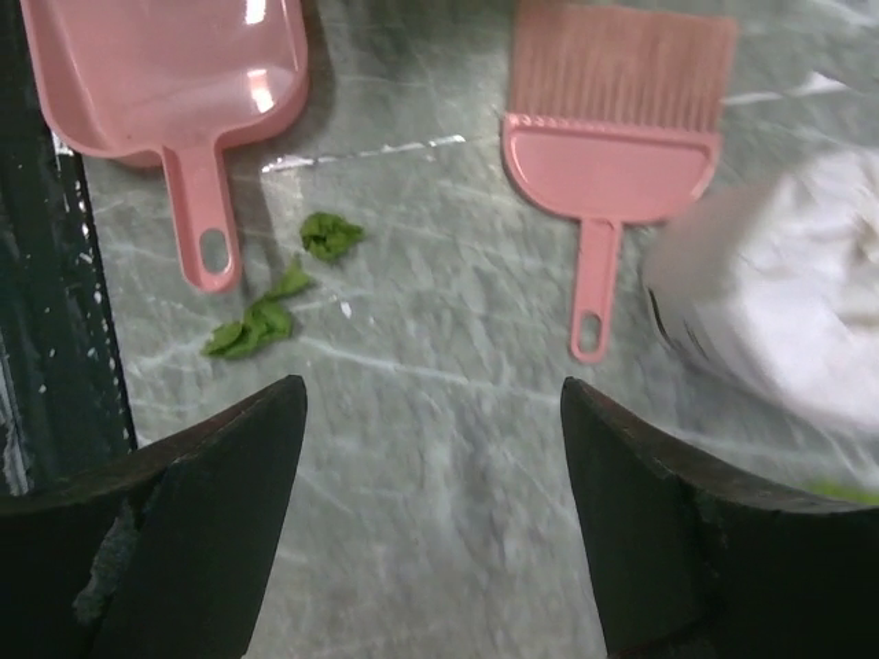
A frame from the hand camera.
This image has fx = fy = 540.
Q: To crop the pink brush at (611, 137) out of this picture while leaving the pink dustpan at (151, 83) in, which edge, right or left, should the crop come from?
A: right
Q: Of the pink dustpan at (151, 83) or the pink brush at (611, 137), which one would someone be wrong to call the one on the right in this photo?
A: the pink dustpan
